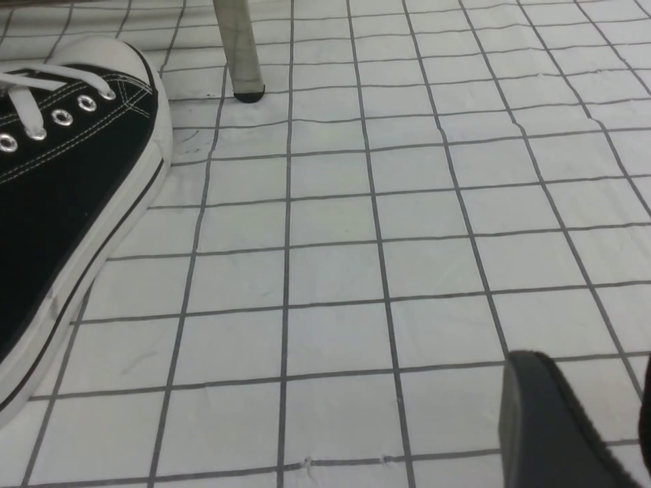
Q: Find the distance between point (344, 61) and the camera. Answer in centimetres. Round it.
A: 50 centimetres.
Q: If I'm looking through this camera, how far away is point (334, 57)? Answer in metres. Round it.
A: 0.51 metres.
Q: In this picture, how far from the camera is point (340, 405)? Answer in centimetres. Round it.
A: 26 centimetres.
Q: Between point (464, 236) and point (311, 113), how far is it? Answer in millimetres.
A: 167 millimetres.
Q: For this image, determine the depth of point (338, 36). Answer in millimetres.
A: 539 millimetres.
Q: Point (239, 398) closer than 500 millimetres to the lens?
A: Yes.
